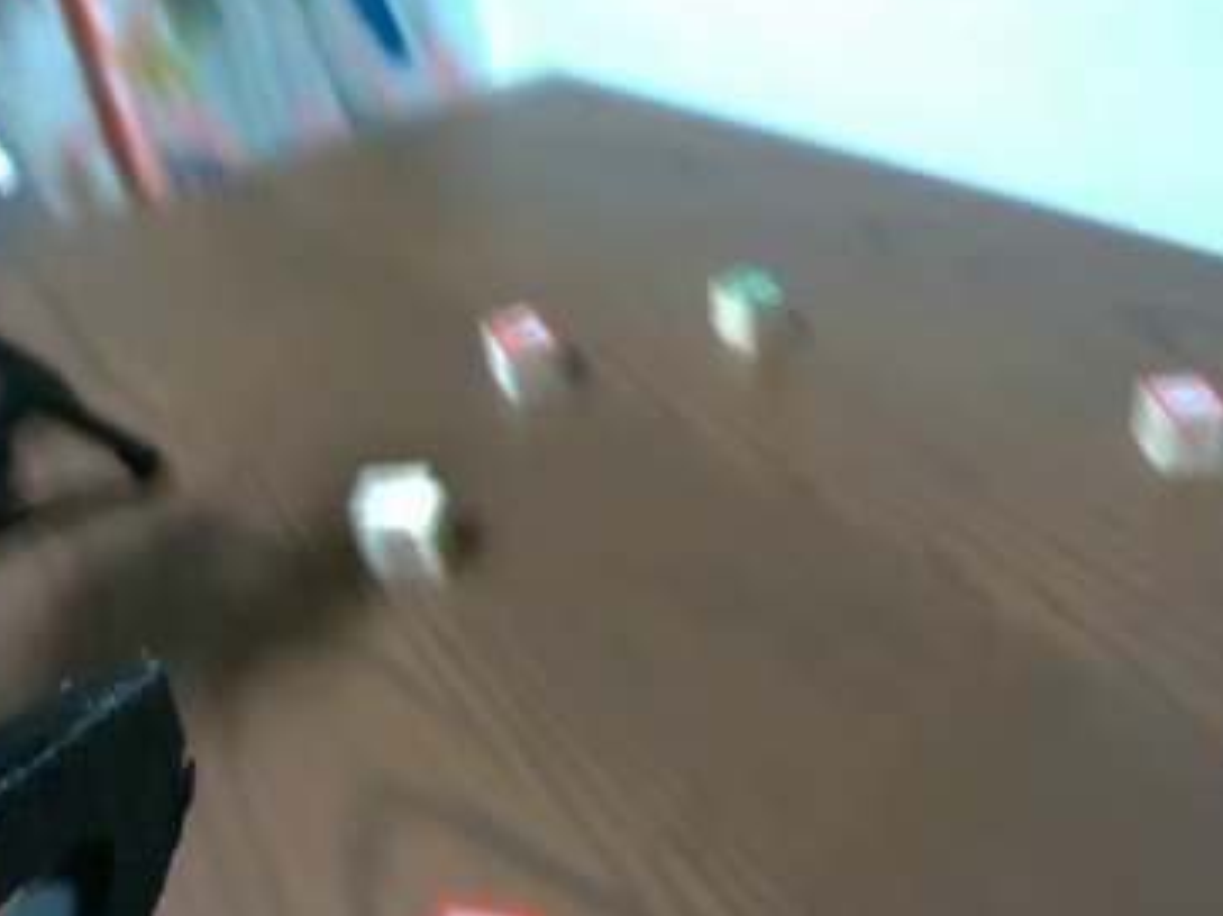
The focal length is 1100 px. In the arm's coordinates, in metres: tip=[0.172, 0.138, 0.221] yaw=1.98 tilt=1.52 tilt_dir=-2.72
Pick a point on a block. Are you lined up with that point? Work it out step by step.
Block: pixel (1184, 422)
Where the gripper would land if lowered vertically: below the picture
Error right in the picture ≈ 0.191 m
Error up in the picture ≈ 0.345 m
Picture right, in the arm's axes = (cos(yaw), sin(yaw)) = (cos(1.98), sin(1.98)) = (-0.398, 0.917)
Picture up, in the arm's axes = (-sin(yaw), cos(yaw)) = (-0.917, -0.398)
Move = error right · picture right + error up · picture up = 0.191 · (-0.398, 0.917) + 0.345 · (-0.917, -0.398) = (-0.392, 0.038) m
Target = tip + move = (0.172, 0.138) + (-0.392, 0.038) = (-0.220, 0.176) m
Distance to move = √((-0.392)² + 0.038²) = 0.394 m
Lined up (within 0.02 m)? 0.394 ≥ 0.02, so no
